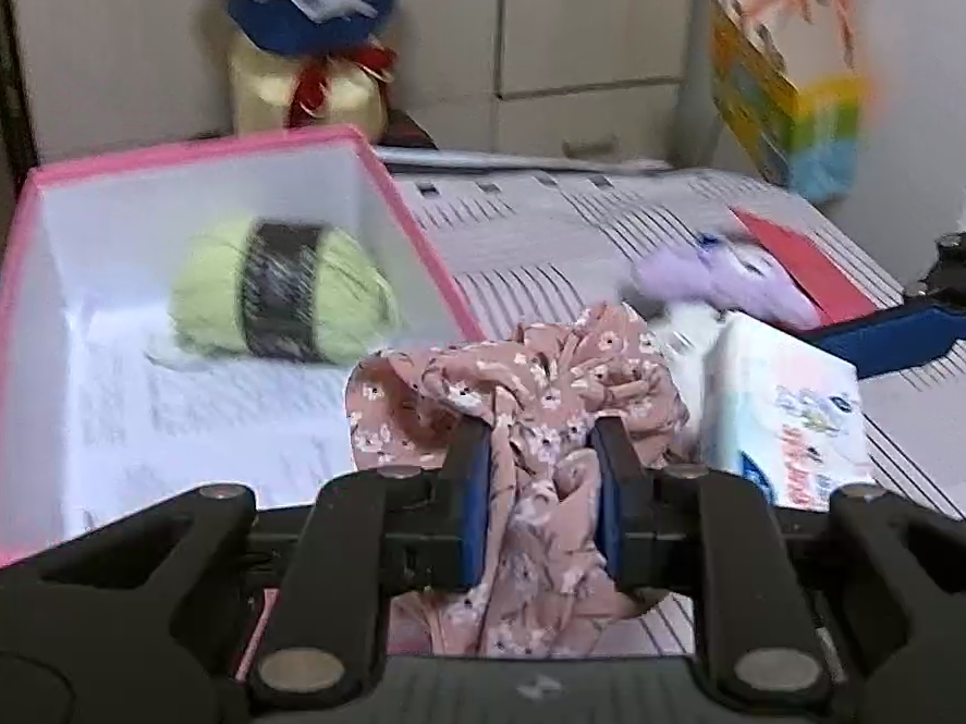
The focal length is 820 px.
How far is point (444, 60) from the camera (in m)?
1.193
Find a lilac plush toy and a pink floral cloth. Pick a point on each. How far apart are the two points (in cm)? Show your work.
Lilac plush toy: pixel (721, 273), depth ≈ 48.0 cm
Pink floral cloth: pixel (546, 598), depth ≈ 12.5 cm
Difference in the image plane ≈ 11.8 cm
Depth difference = 48.0 − 12.5 = 35.5 cm
Total distance = √(difference in the image plane² + depth difference²) = √(11.8² + 35.5²) = 37.4 cm
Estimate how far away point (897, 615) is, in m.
0.065
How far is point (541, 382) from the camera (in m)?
0.151
